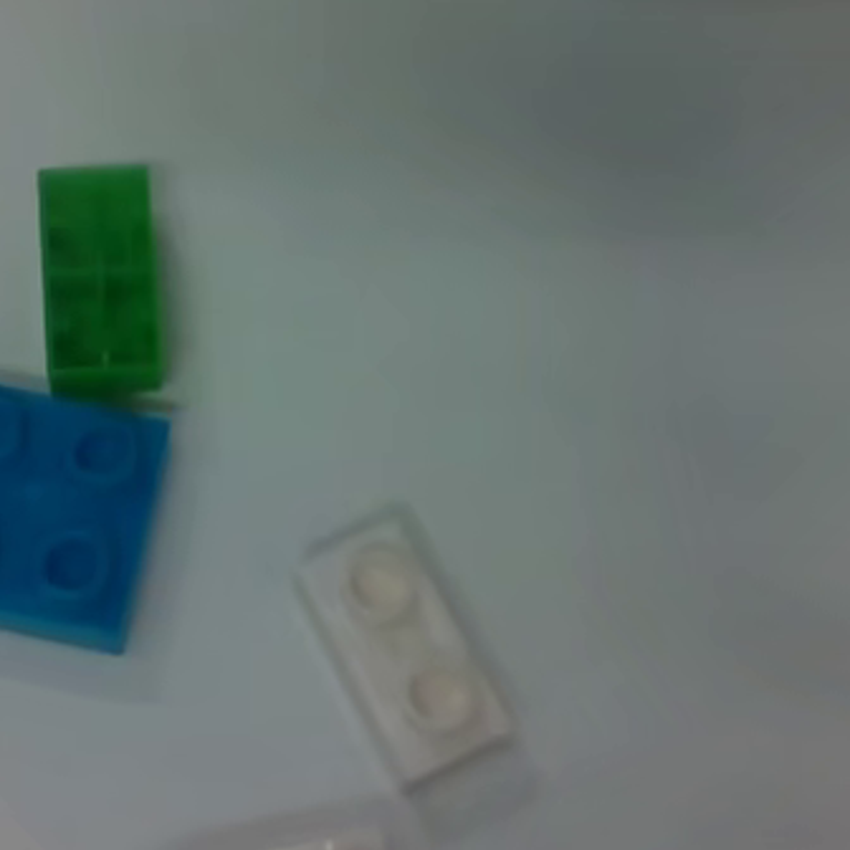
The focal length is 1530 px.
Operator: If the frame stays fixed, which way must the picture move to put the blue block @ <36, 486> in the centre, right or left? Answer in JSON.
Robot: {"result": "right"}
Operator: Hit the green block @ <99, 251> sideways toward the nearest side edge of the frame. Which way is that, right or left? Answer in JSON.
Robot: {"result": "left"}
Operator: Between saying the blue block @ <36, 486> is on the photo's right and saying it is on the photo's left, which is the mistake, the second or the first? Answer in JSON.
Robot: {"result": "the first"}
